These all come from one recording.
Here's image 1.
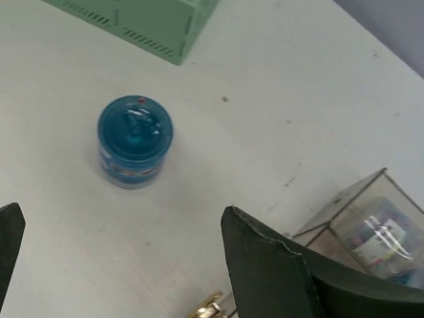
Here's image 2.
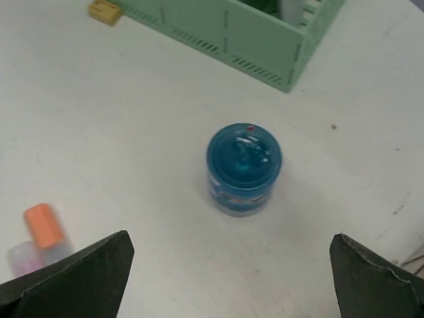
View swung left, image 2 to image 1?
no
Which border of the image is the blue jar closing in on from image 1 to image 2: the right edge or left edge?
right edge
